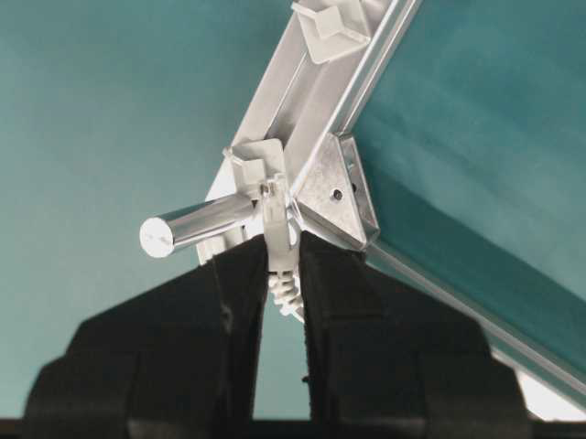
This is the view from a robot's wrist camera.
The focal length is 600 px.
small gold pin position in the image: No small gold pin in this image.
grey cylindrical post visible: Yes.
nearest pick (the spot at pixel 280,74, the spot at pixel 22,286): The spot at pixel 280,74.
the spot at pixel 22,26 distance from lens: 28.3 cm.
